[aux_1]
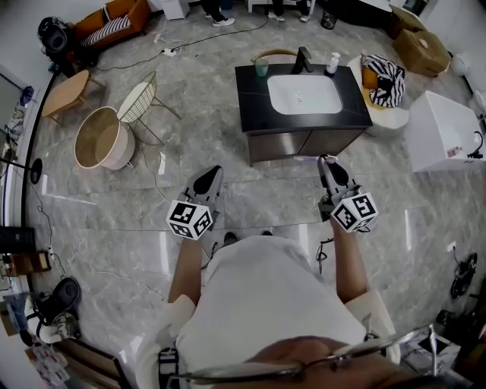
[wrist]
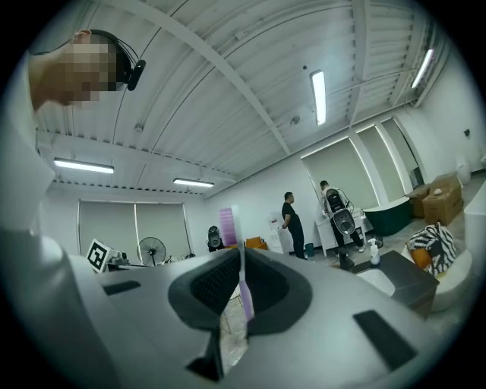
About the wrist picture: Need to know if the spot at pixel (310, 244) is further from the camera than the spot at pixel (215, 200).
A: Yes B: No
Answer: B: No
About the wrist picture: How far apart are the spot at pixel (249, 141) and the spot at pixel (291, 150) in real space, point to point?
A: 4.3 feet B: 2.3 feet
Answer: A: 4.3 feet
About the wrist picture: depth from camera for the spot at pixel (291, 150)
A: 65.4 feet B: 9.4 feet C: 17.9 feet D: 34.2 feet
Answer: B: 9.4 feet
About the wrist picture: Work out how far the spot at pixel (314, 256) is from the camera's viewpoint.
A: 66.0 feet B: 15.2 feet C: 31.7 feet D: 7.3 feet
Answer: D: 7.3 feet
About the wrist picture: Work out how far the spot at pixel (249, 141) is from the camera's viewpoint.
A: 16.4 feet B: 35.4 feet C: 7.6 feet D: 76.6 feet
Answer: C: 7.6 feet
